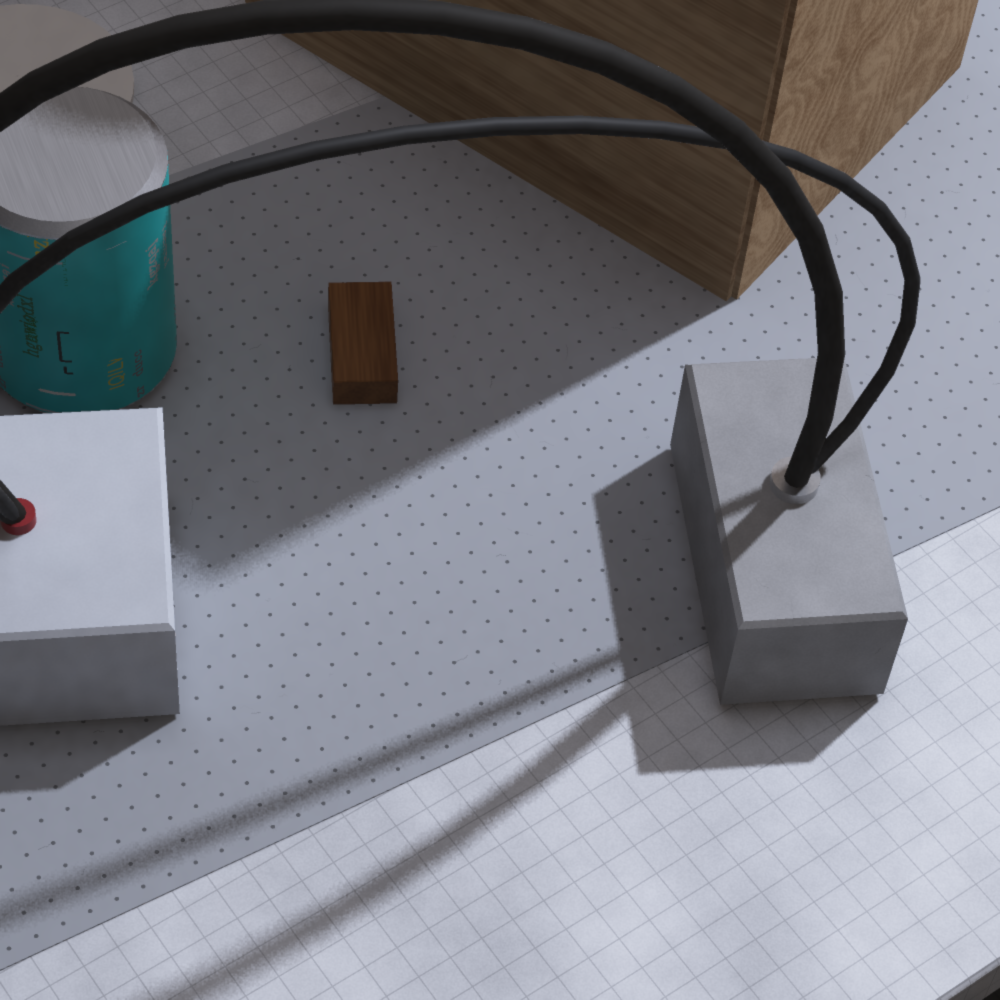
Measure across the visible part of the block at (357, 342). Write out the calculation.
Physical size: about 2.5 cm
Edges: (330, 344), (395, 341)
Apparent size = sqrt((395 - 330)^2 + (344 - 341)^2) = 65 px
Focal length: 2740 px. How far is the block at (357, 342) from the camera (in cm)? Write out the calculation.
Depth = focal length * physical size / apparent size = 2740 * 2.5 / 65 = 105.4 cm
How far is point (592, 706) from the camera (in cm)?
98.1
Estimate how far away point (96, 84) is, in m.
1.143
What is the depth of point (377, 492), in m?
1.031
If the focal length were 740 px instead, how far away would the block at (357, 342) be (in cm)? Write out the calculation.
Depth = focal length * physical size / apparent size = 740 * 2.5 / 65 = 28.5 cm
